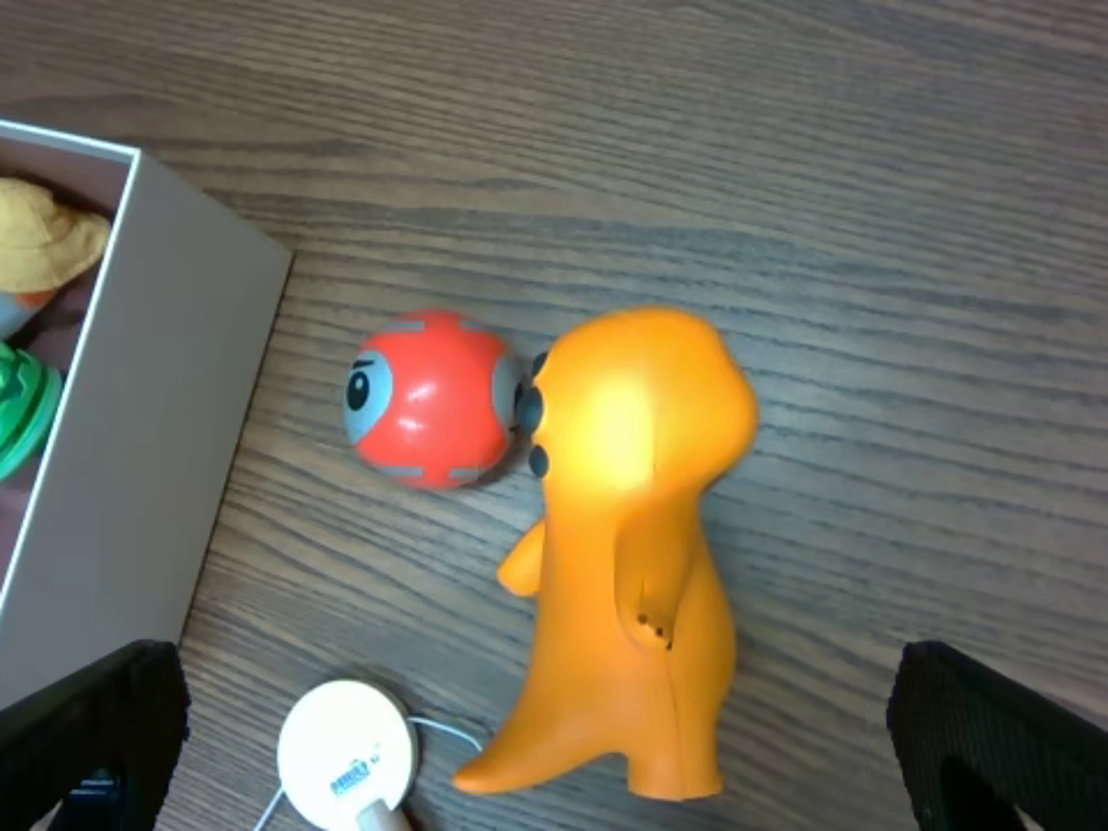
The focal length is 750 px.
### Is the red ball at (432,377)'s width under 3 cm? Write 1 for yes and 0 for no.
0

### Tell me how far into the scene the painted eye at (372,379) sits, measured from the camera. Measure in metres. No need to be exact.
around 0.23 m

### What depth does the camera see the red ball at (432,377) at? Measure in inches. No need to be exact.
around 9 in

